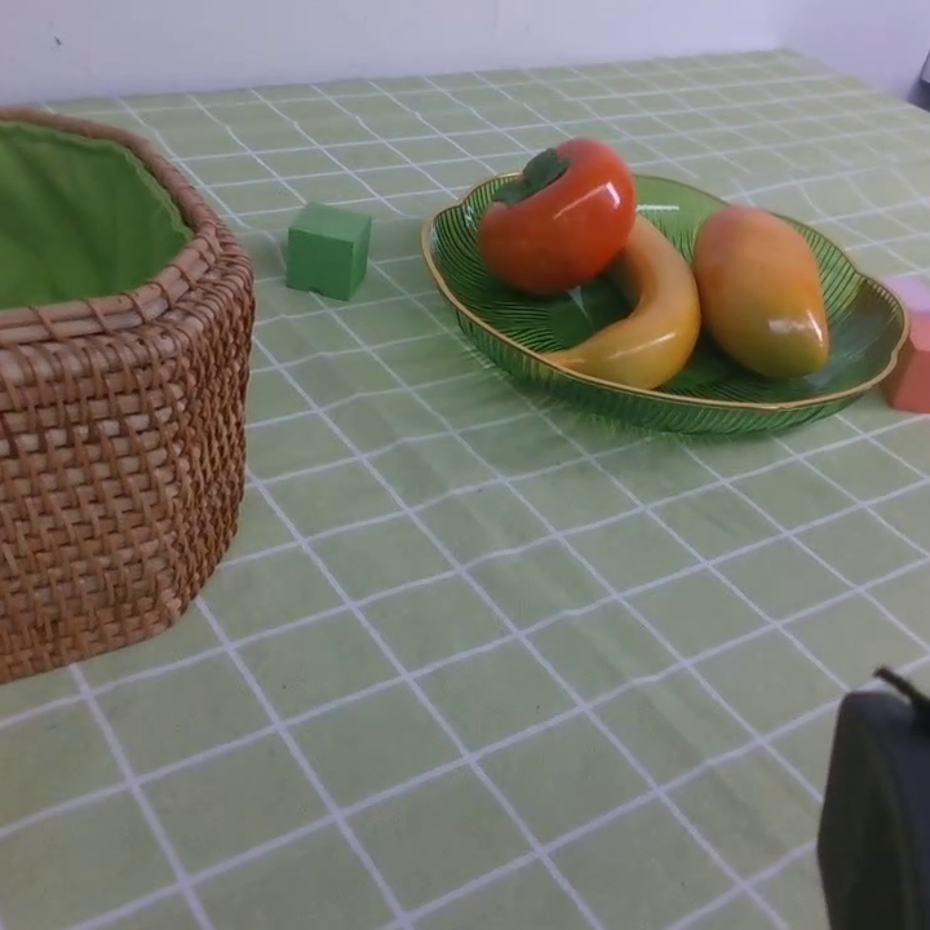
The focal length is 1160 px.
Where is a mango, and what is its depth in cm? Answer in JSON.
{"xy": [753, 256], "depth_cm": 57.5}
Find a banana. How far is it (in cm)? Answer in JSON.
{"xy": [638, 350], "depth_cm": 55.0}
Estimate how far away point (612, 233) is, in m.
0.601
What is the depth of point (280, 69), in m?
0.883
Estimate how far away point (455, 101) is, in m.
0.933
